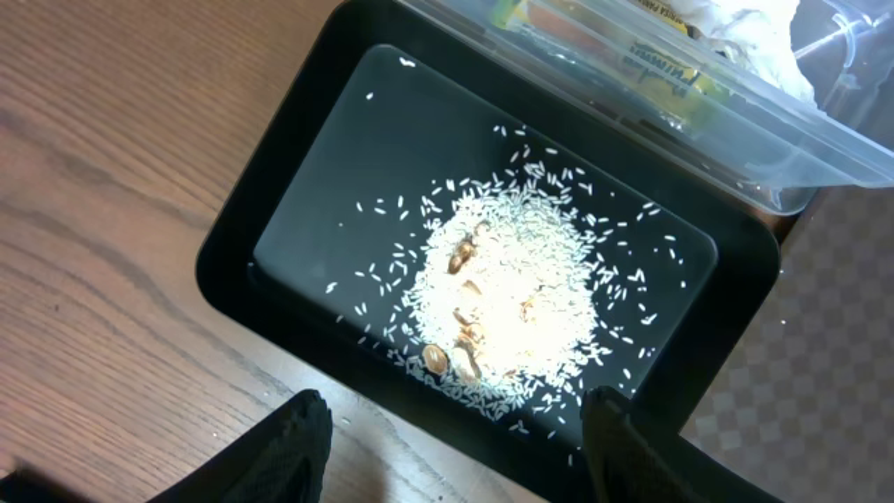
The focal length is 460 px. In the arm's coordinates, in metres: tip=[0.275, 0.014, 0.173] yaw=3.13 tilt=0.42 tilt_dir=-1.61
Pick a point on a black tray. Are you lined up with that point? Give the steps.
Black tray: at (294, 238)
Where the gripper would land: (444, 297)
Error right in the image: about -0.091 m
Error up in the image: about 0.035 m
Image right, in the arm's axes = (cos(yaw), sin(yaw)) = (cos(3.13), sin(3.13)) = (-1.000, 0.012)
Image up, in the arm's axes = (-sin(yaw), cos(yaw)) = (-0.012, -1.000)
Move = error right * image right + error up * image up = -0.091 * (-1.000, 0.012) + 0.035 * (-0.012, -1.000) = (0.091, -0.036) m
Target = tip + move = (0.275, 0.014) + (0.091, -0.036) = (0.366, -0.022) m
Distance to move = sqrt(0.091^2 + (-0.036)^2) = 0.098 m
Lined up (within 0.02 m)? 0.098 >= 0.02, so no
